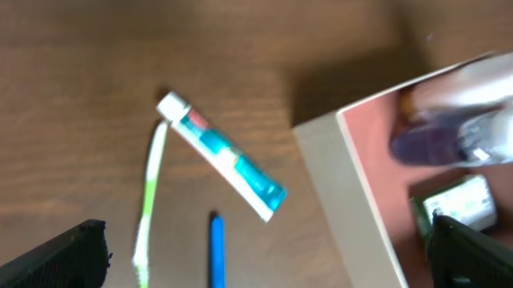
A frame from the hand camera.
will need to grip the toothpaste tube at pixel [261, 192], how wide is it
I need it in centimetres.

2.6 cm

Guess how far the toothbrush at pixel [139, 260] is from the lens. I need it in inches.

10.7 in

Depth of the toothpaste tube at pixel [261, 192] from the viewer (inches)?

12.2 in

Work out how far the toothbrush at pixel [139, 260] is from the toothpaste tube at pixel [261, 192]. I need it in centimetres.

11.7 cm

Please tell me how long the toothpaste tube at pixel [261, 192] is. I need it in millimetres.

144 mm

